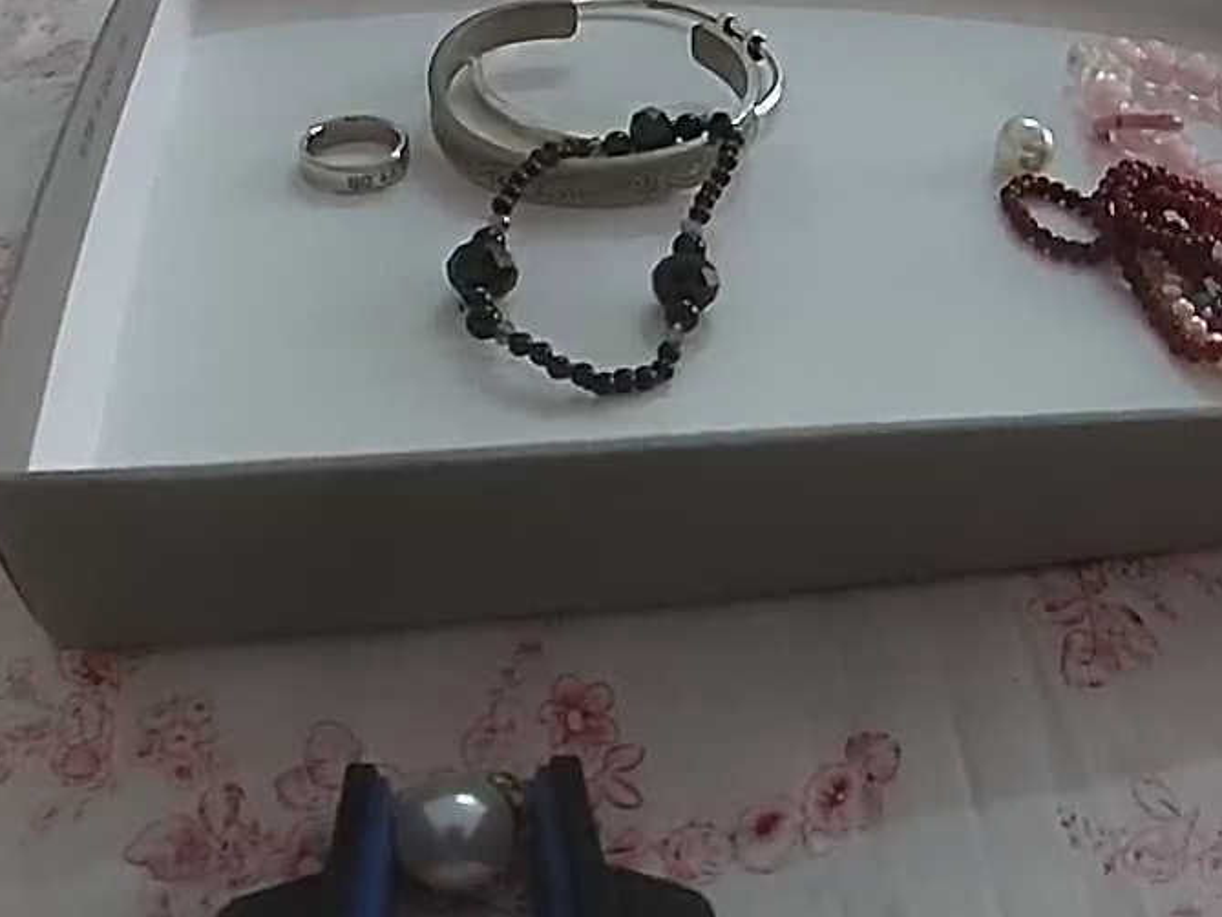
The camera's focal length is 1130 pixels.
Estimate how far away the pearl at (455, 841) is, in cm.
12.9
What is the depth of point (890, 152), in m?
0.217
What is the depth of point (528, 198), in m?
0.203
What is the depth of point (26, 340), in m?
0.142
